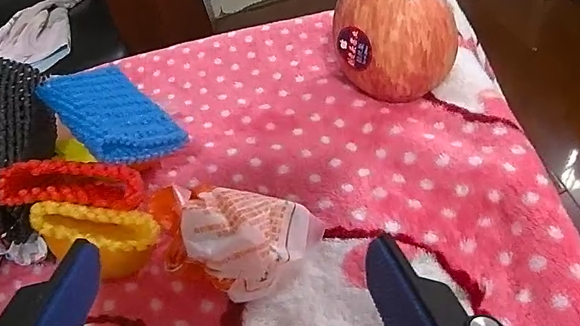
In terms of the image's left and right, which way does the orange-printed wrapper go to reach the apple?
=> right
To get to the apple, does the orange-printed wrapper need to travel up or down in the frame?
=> up
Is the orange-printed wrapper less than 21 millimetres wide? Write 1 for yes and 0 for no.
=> 0
